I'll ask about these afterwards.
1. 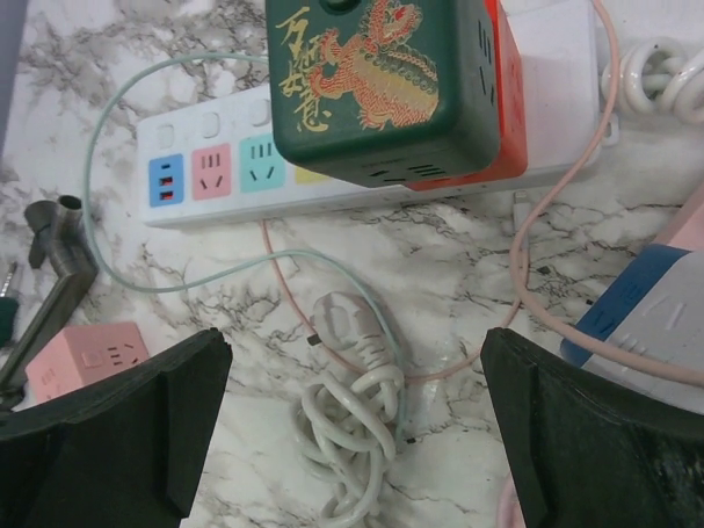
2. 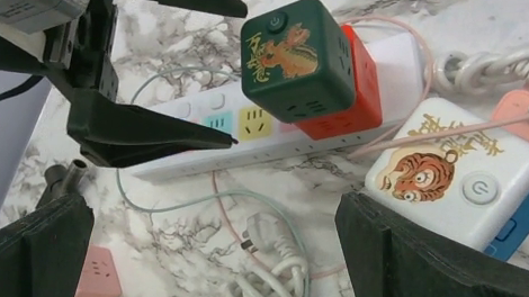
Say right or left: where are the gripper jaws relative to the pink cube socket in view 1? right
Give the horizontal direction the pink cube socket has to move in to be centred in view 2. right
